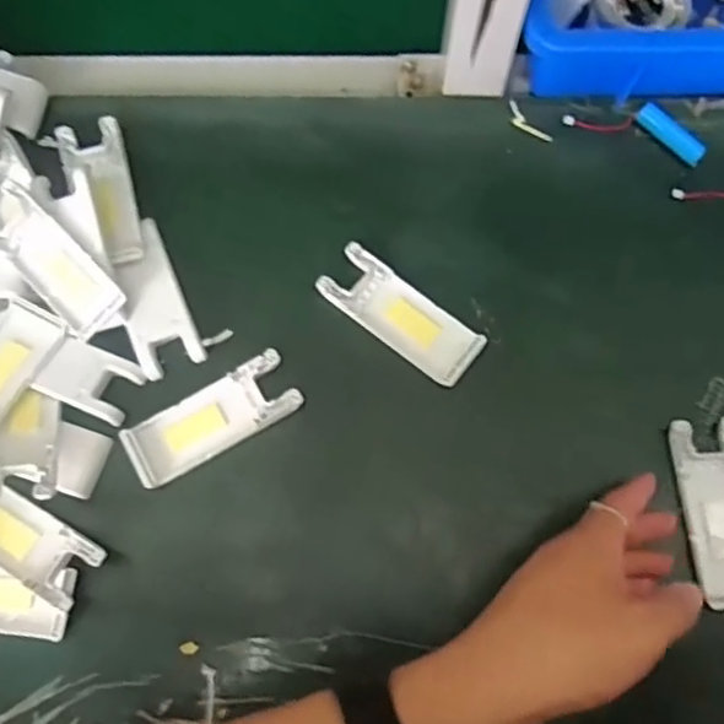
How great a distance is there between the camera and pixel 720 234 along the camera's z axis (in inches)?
19.40

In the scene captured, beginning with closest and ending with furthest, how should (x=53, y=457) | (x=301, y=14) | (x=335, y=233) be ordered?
(x=53, y=457)
(x=335, y=233)
(x=301, y=14)

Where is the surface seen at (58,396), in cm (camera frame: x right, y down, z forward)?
(-18.4, 2.1, 43.9)

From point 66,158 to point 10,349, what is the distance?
0.133 meters

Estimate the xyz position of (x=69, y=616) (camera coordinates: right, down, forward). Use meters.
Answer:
(-0.168, 0.146, 0.417)

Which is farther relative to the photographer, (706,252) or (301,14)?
(301,14)

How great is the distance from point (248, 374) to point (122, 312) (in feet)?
0.291

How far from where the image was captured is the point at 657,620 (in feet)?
1.045

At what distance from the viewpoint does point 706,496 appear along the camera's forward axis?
0.427 meters

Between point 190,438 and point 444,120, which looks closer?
point 190,438

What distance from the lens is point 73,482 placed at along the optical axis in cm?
42.5

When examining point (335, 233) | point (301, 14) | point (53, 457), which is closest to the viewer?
point (53, 457)

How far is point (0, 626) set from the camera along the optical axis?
42.0 centimetres

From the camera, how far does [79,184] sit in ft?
1.484

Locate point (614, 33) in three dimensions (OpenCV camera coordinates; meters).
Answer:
(0.151, -0.197, 0.436)

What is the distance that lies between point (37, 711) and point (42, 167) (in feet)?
1.127

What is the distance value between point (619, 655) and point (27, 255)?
0.396m

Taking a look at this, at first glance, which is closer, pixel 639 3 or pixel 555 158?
pixel 639 3

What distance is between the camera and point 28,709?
16.03 inches

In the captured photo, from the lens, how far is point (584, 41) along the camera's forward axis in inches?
17.11

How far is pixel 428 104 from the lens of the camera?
19.16 inches

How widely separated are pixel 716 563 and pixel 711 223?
0.743 feet

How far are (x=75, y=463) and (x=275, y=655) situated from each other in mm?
162
